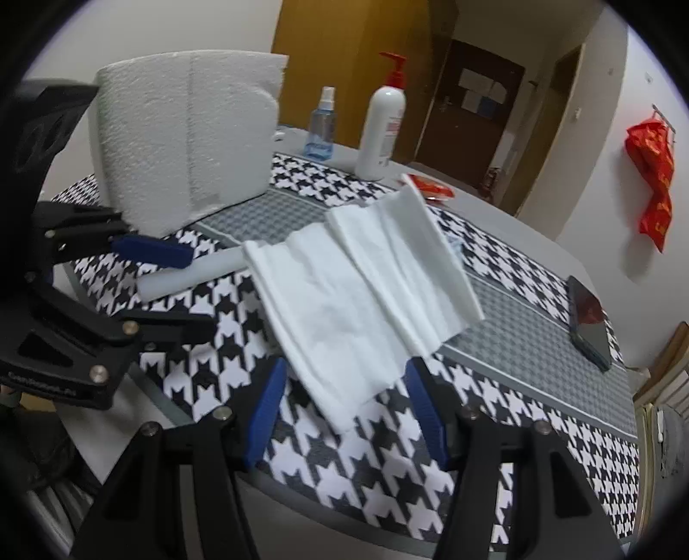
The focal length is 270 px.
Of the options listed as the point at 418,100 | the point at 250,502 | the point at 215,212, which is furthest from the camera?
the point at 418,100

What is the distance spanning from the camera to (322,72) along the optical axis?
1070 millimetres

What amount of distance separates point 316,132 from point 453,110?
3.552m

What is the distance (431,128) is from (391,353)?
12.713 ft

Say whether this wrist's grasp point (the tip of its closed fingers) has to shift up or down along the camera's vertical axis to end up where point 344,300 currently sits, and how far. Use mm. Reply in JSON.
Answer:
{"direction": "up", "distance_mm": 33}

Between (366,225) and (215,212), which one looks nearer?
(366,225)

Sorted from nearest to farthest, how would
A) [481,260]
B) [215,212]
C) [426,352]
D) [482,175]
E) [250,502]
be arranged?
[250,502] < [426,352] < [215,212] < [481,260] < [482,175]

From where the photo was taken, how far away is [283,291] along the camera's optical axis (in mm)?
142

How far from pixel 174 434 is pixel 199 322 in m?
0.060

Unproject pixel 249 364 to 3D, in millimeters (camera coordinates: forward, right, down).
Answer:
(137, -53, 40)

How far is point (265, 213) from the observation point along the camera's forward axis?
0.248 metres

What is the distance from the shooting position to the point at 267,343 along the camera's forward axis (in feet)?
0.488

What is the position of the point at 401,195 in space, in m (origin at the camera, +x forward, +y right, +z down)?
(0.183, 0.042, -0.072)

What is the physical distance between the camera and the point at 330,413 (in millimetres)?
112

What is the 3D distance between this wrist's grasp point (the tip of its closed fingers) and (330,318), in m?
0.028

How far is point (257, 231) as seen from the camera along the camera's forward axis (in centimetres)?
22.5

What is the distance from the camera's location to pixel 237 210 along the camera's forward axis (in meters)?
0.244

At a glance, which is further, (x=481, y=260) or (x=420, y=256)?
(x=481, y=260)

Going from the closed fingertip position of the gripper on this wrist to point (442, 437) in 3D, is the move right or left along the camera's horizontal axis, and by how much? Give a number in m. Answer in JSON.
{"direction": "right", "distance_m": 0.030}

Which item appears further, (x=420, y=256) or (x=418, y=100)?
(x=418, y=100)

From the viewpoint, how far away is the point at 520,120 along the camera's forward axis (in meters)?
2.317

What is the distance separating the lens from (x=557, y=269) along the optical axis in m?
0.323

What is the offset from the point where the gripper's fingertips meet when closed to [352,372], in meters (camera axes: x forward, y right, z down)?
(0.006, 0.003, 0.006)

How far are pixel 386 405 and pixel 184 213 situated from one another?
22.5 cm

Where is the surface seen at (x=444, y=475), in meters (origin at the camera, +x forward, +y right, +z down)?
(0.108, 0.053, 0.097)

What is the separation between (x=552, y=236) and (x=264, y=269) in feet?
4.663

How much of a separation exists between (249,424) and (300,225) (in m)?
0.202
